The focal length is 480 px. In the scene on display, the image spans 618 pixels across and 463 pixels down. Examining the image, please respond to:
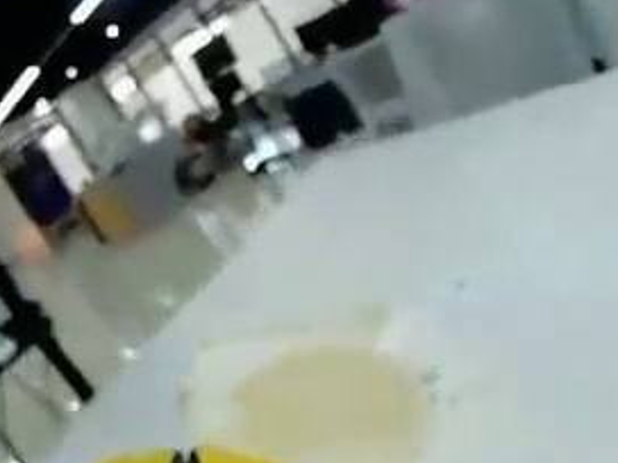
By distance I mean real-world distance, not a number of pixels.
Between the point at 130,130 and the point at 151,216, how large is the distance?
1.023 m

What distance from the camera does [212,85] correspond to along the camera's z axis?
4.826 metres

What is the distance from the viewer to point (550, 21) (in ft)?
2.841

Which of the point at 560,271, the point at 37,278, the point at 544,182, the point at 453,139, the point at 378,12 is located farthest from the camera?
the point at 37,278

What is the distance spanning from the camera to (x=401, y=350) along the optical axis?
0.353m

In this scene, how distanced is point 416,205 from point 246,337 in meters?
0.337

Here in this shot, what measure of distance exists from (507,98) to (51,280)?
487.9cm

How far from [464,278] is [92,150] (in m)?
5.202

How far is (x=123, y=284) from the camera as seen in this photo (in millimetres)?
4070

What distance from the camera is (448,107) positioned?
3.469ft

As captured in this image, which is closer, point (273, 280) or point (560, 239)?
point (560, 239)

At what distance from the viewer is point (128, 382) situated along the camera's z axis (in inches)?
26.15

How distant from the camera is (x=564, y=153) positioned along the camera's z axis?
2.156 ft

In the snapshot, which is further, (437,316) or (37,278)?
(37,278)

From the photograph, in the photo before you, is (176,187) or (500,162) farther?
(176,187)

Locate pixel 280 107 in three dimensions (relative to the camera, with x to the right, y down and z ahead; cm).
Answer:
(-25.7, -126.0, 483.0)

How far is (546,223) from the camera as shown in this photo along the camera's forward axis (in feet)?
1.767

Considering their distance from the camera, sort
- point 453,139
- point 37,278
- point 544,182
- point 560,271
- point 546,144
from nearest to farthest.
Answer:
point 560,271
point 544,182
point 546,144
point 453,139
point 37,278

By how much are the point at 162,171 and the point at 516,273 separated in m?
4.911

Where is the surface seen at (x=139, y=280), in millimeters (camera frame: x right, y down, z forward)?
(-1468, 433, 4018)

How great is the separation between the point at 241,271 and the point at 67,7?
4.573 m

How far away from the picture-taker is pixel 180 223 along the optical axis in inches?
189.76

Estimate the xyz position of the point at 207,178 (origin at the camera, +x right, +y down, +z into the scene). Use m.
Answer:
(-1.097, -0.589, 5.188)
